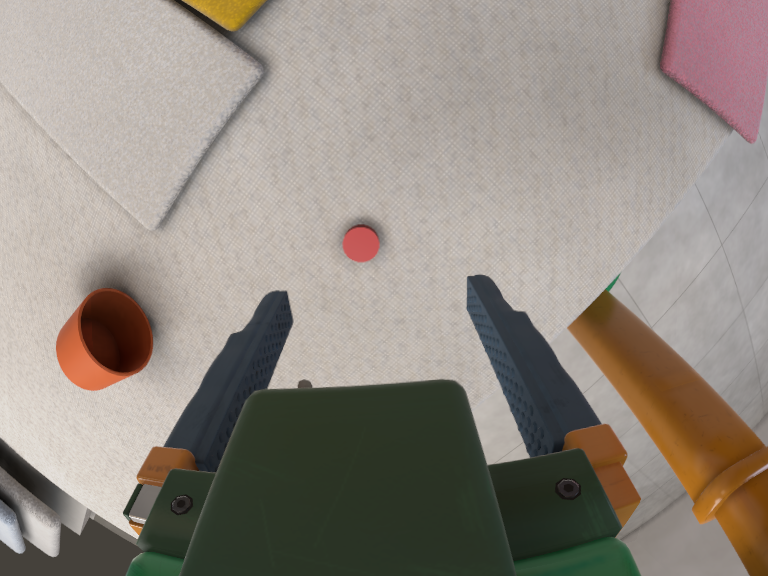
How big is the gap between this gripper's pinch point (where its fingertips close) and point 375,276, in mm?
92

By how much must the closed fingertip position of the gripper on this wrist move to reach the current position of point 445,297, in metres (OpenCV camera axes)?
(0.047, 0.002, 0.099)

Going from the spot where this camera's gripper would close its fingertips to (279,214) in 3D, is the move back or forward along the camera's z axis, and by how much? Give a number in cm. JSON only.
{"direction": "forward", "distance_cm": 7.1}

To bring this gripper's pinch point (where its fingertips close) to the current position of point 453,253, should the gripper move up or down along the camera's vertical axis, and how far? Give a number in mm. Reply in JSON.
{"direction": "up", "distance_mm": 29}

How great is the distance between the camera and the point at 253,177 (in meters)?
0.228

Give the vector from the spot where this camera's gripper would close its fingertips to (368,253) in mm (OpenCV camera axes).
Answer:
(-7, -28, 75)

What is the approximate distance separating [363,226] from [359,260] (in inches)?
0.90

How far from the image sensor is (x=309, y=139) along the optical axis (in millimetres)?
220

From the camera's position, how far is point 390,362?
29.0 centimetres

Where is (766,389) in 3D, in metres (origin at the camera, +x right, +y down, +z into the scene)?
(2.407, 0.639, 1.396)

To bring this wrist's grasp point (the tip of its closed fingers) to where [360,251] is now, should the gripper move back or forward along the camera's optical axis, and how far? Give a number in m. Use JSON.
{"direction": "forward", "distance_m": 0.075}

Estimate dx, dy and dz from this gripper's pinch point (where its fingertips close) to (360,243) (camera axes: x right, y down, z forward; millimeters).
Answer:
(-12, -34, 72)

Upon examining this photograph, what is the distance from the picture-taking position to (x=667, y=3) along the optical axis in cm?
16.9

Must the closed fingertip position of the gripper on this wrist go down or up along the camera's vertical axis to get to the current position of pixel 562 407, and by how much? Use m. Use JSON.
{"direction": "down", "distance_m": 0.024}

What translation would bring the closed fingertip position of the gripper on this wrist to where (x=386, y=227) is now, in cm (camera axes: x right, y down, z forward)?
(0.4, -4.5, 7.7)

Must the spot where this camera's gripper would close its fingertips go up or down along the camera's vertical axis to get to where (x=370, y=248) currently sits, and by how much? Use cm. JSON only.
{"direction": "up", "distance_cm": 3.1}

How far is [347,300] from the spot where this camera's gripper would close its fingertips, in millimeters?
101

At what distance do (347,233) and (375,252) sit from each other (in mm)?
22

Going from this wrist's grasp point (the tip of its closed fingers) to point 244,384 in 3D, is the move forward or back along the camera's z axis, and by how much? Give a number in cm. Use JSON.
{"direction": "back", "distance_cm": 6.2}

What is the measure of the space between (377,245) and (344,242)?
0.85 inches
